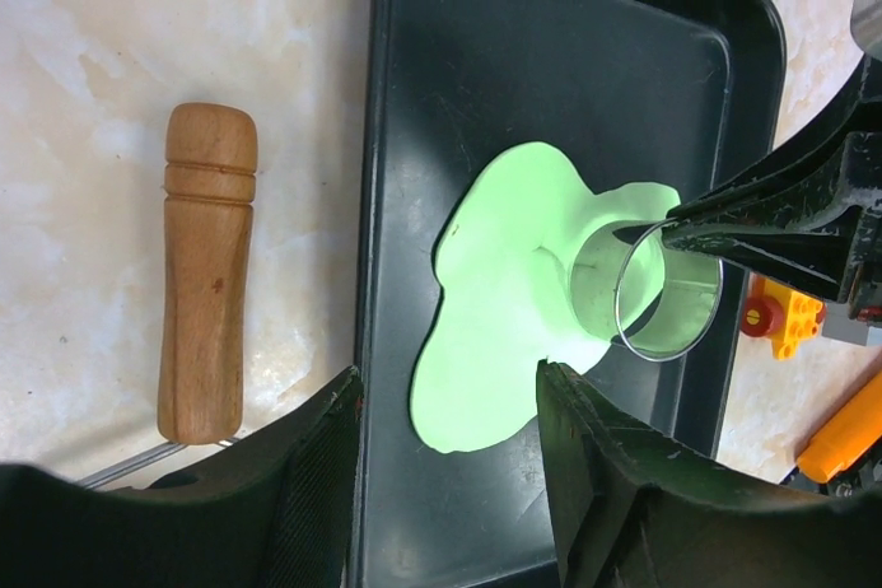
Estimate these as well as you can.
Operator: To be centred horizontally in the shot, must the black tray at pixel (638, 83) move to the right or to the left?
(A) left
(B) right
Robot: A
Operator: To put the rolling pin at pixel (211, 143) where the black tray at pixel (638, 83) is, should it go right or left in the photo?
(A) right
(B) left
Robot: A
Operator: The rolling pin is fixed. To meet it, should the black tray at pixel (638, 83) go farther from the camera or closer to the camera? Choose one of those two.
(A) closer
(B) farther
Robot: A
